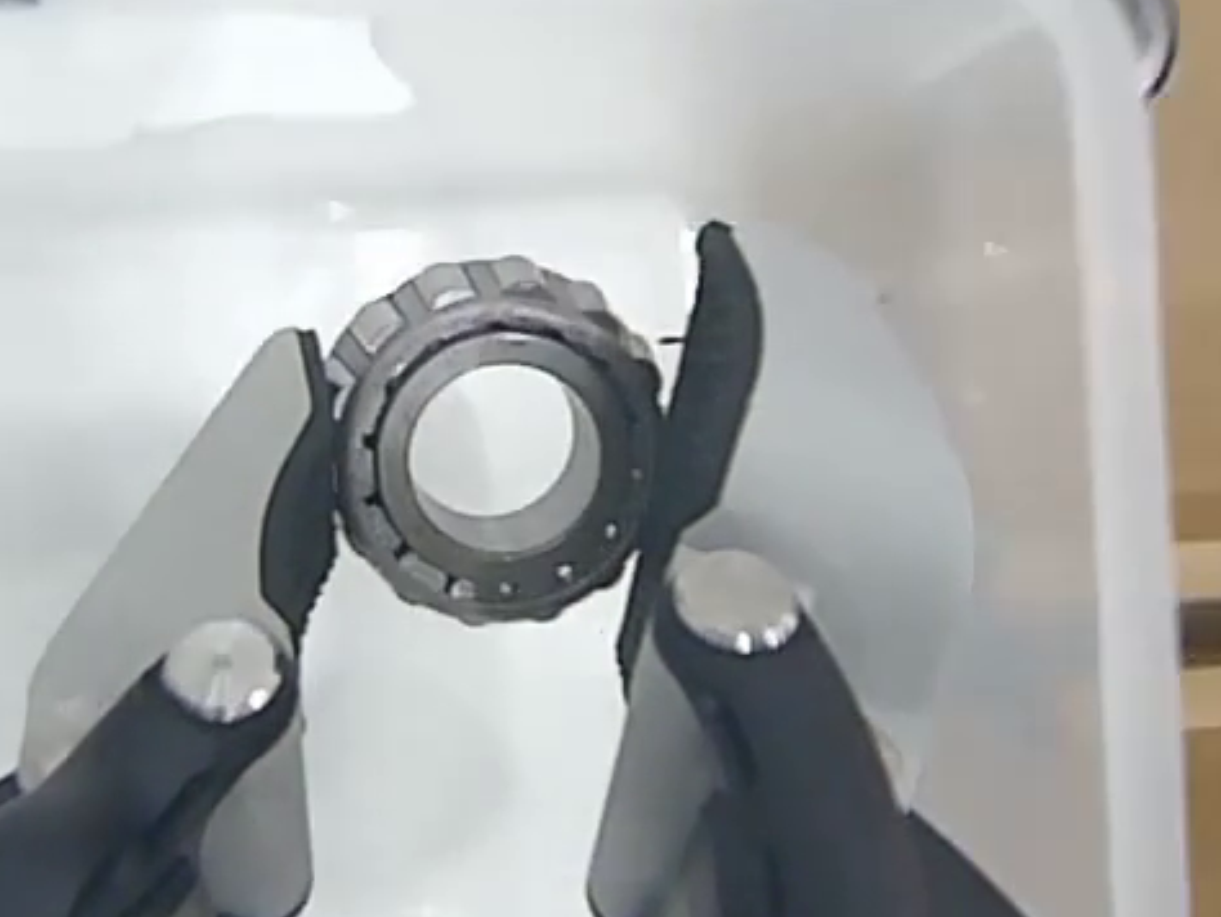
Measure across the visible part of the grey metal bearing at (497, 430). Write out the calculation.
True size ≈ 3.6 cm
Endpoints: (488, 261), (508, 619)
Size in pixels = √((508 - 488)² + (619 - 261)²) = 359 px
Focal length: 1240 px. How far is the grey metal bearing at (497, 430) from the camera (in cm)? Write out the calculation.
Distance = focal length × true size / size in pixels = 1240 × 3.6 / 359 = 12.4 cm
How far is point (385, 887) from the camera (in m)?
0.214
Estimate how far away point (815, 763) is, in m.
0.078
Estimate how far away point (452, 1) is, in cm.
13.1
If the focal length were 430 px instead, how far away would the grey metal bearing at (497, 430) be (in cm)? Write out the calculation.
Distance = focal length × true size / size in pixels = 430 × 3.6 / 359 = 4.3 cm
